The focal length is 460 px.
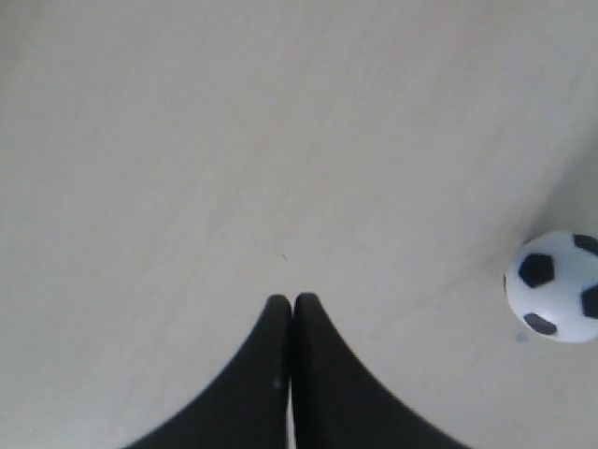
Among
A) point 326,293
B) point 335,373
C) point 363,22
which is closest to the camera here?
point 335,373

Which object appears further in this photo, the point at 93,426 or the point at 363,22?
the point at 93,426

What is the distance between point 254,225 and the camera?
0.556 feet

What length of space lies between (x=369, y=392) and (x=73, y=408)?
0.162 meters

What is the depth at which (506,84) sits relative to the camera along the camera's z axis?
15.5 centimetres

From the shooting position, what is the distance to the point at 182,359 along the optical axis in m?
0.182

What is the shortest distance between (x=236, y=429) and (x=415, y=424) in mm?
25

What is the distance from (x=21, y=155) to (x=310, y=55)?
0.362 ft

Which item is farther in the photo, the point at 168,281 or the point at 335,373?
the point at 168,281

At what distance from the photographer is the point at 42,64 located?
0.531 ft

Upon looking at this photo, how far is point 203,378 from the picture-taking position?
0.184 meters

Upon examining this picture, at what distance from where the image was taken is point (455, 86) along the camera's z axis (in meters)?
0.156

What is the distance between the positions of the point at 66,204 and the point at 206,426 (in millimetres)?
134

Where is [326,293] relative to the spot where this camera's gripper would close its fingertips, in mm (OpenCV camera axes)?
(11, 1, 53)

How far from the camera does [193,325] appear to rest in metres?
0.179

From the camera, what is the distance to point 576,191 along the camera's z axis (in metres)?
0.161

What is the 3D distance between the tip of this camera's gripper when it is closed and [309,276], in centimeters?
5.3

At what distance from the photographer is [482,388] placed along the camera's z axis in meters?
0.179

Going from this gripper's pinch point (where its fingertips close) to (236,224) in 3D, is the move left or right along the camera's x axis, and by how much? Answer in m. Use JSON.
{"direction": "left", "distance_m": 0.022}

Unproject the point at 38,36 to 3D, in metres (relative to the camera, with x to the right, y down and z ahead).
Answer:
(-0.089, -0.058, 0.160)

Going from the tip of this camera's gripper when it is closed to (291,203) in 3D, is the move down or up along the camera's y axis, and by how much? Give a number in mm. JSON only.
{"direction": "up", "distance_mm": 33}

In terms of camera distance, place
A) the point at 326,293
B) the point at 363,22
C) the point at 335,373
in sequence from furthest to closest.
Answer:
the point at 326,293
the point at 363,22
the point at 335,373

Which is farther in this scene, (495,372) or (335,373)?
(495,372)

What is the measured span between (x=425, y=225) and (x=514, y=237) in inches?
1.24

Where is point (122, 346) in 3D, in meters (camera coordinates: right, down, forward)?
(-0.069, 0.055, 0.182)

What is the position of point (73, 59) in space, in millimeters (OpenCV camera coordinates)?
(-78, -51, 161)

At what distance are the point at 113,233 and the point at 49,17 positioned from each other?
77 mm
